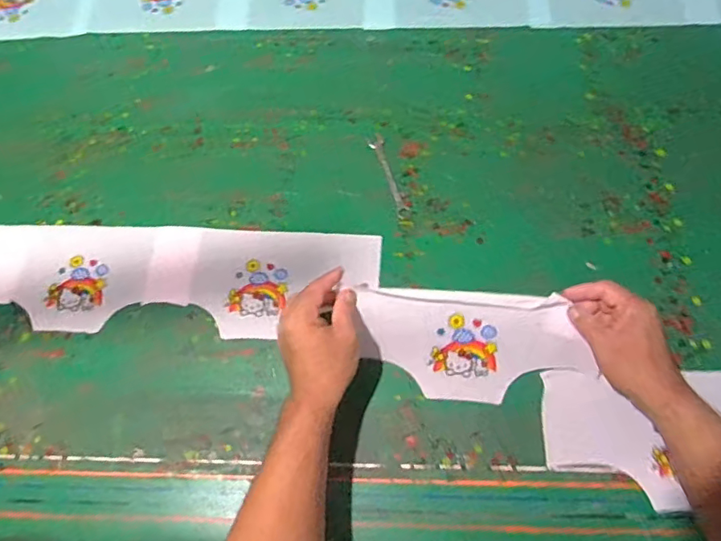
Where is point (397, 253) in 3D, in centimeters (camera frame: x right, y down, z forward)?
(5.1, -2.3, 70.8)

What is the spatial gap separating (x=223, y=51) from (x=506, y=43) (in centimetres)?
46.6

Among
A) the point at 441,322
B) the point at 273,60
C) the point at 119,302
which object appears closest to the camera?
the point at 441,322

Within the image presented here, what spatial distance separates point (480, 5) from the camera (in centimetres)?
88.5

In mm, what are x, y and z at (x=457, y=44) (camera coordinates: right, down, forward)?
(159, -369, 852)

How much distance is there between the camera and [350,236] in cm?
71.7

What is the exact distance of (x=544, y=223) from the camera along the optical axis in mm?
726

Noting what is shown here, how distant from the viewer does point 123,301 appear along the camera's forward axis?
704mm

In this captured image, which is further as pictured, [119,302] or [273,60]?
[273,60]

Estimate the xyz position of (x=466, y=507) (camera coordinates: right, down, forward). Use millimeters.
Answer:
(119, 265, 580)

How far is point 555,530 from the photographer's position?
56.6 centimetres

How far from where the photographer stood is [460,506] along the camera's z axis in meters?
0.58

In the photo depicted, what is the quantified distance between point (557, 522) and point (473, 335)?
0.725 ft

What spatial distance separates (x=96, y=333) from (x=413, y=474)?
0.44 metres

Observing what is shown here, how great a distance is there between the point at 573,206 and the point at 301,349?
44.4cm

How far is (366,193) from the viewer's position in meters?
0.74

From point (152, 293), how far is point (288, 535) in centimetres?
38.6

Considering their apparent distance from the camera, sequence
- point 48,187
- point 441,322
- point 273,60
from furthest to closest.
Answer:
point 273,60 > point 48,187 > point 441,322

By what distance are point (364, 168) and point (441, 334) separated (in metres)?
0.28

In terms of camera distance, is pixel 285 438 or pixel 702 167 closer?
pixel 285 438

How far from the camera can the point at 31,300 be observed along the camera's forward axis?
2.310ft

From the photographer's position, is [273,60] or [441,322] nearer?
[441,322]

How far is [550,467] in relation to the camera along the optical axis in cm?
60.0
